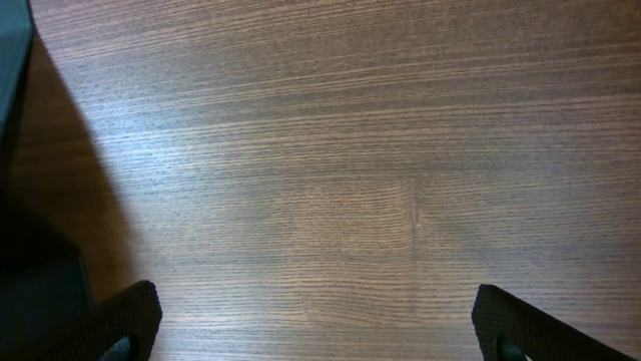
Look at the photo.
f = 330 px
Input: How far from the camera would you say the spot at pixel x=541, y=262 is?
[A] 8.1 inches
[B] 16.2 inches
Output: [A] 8.1 inches
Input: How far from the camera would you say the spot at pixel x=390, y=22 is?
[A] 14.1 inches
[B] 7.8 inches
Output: [B] 7.8 inches
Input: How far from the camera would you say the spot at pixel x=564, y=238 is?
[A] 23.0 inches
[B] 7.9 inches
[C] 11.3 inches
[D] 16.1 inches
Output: [B] 7.9 inches
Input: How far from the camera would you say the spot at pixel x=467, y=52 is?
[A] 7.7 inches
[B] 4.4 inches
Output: [A] 7.7 inches
